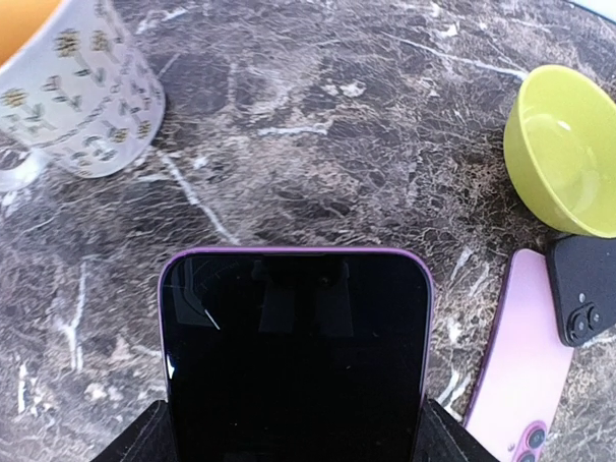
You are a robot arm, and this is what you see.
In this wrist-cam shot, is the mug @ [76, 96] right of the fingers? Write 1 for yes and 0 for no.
0
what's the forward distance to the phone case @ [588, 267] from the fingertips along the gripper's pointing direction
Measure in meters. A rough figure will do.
0.09 m
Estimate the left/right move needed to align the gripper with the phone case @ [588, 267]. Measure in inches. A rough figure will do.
8 in to the right
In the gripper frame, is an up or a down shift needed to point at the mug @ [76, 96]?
up
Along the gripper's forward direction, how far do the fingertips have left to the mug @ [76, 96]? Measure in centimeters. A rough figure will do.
8 cm
